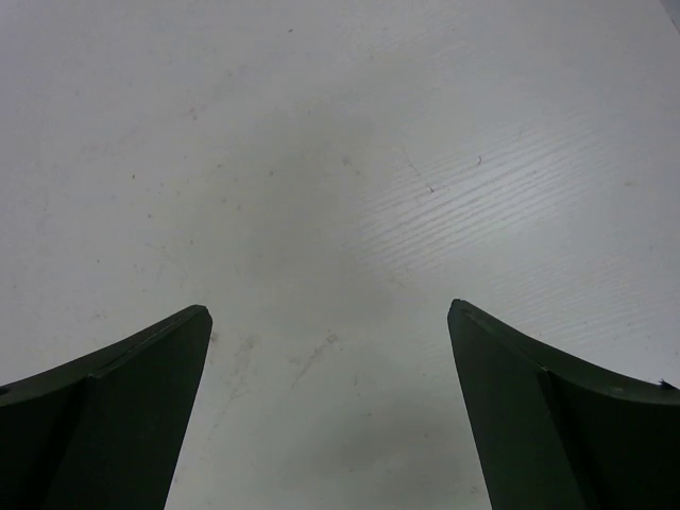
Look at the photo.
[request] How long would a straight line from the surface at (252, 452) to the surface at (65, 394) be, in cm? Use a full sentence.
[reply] From the surface at (252, 452) to the surface at (65, 394) it is 26.3 cm.
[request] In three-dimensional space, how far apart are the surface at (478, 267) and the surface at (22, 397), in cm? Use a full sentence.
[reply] From the surface at (478, 267) to the surface at (22, 397) it is 25.3 cm.
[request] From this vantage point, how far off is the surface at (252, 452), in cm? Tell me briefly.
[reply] The depth of the surface at (252, 452) is 30.9 cm.
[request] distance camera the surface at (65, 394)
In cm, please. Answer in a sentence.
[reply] The distance from the camera to the surface at (65, 394) comes out to 7.5 cm.
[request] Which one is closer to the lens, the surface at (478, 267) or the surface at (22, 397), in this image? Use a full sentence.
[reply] Between the surface at (22, 397) and the surface at (478, 267), the nearer to the camera turns out to be the surface at (22, 397).
